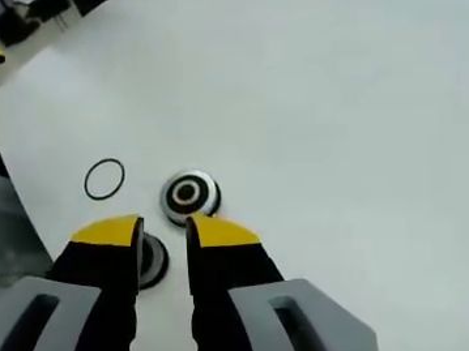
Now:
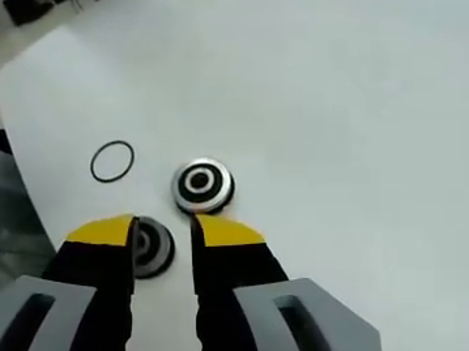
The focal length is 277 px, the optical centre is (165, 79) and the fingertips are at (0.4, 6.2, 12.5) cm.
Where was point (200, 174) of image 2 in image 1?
[186, 186]
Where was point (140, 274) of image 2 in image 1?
[136, 285]
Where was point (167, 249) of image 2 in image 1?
[161, 260]
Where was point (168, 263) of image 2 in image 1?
[162, 273]
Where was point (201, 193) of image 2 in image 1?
[189, 204]
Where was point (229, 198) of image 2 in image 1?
[216, 207]
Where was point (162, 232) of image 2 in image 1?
[155, 245]
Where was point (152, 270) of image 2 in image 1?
[147, 281]
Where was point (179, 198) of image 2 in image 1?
[168, 211]
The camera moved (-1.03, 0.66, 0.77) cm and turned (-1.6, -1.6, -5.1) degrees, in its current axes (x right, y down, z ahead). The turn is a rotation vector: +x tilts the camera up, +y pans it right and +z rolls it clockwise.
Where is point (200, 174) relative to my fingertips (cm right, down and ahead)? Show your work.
Match in image 1: (186, 186)
Lens distortion: small
With the camera's turn undone = (186, 186) rotated by (1.6, 1.6, 5.1) degrees = (184, 179)
Shift in x = 184 − 200 = -16 px
Pixels from centre = 184 − 165 = 19 px
Depth = (focal length × move right − pixels from centre × move ahead) ÷ shift = (277 × (-1.03) − 19 × 0.77) ÷ (-16) = (-285.31 − 14.63) ÷ (-16) = -299.94 ÷ (-16) = 18.7 cm
Right of the camera ≈ 2.5 cm
Down from the camera ≈ 6.7 cm
Offset = (right, down, depth) − fingertips = (2.5, 6.7, 18.7) − (0.4, 6.2, 12.5) = (2.1, 0.5, 6.2) cm
Would closing now pinch that exact spot? no
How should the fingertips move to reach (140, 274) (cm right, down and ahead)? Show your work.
Match in image 1: (136, 285)
Lens distortion: too large to triangulate
Depth ≈ 14.0 cm
Right of the camera ≈ -1.6 cm
Down from the camera ≈ 12.1 cm
Offset = (right, down, depth) − fingertips = (-1.6, 12.1, 14.0) − (0.4, 6.2, 12.5) = (-2.0, 5.9, 1.5) cm
Would closing now pinch that exact spot? no
